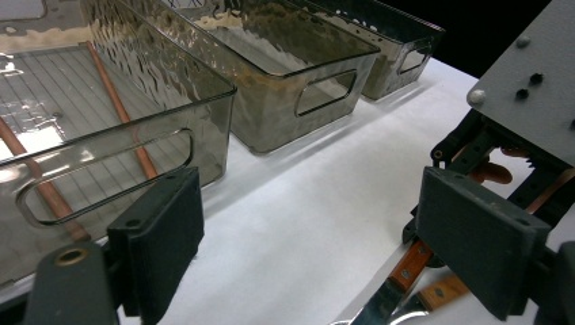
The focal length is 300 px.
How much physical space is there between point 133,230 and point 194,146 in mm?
124

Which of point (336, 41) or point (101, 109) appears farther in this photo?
point (336, 41)

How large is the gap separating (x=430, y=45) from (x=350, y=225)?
30.8 cm

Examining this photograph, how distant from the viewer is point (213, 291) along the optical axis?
16.5 centimetres

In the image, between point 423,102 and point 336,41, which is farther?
point 423,102

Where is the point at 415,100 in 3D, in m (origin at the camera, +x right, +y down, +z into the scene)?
(0.176, -0.086, 0.404)

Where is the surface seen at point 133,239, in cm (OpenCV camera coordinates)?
(-3.2, 1.6, 6.1)

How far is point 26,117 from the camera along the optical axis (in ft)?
0.755

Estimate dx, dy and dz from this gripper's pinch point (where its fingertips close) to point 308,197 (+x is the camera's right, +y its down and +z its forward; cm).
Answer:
(0.7, 2.0, 12.0)

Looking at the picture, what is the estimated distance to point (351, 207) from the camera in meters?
0.234

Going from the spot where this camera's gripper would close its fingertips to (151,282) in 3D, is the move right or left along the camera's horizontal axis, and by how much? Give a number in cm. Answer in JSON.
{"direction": "left", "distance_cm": 4.0}

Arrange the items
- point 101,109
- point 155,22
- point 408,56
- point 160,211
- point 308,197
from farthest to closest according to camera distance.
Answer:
point 408,56
point 155,22
point 101,109
point 308,197
point 160,211

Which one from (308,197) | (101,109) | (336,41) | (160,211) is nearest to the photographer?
(160,211)

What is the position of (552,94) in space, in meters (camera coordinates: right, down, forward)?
(0.126, -0.033, 0.139)

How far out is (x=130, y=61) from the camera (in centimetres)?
27.8

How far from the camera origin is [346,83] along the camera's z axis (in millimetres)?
318

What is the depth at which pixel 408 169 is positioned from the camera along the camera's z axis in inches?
11.26

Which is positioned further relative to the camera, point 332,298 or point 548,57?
point 332,298

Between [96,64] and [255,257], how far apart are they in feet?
0.864

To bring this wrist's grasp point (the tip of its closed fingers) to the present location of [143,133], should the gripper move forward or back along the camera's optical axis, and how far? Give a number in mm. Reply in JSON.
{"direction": "forward", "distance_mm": 33}

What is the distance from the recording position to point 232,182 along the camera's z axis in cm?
22.8

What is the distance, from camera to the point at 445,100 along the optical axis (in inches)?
16.75

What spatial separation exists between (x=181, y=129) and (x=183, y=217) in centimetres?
9.3

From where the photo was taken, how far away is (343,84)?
325 mm

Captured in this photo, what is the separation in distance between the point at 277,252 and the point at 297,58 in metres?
0.265

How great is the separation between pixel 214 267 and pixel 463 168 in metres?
0.167

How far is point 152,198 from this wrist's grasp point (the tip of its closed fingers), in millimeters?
58
